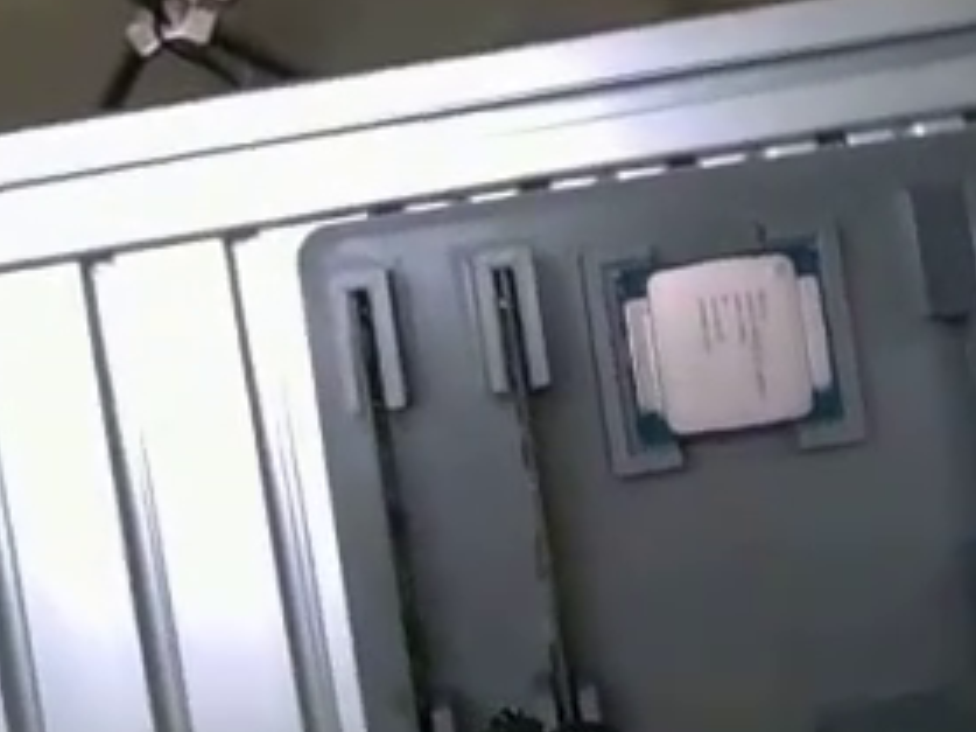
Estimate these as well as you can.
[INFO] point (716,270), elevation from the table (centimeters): 2
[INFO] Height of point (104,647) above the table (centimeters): 0
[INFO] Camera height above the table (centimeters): 37
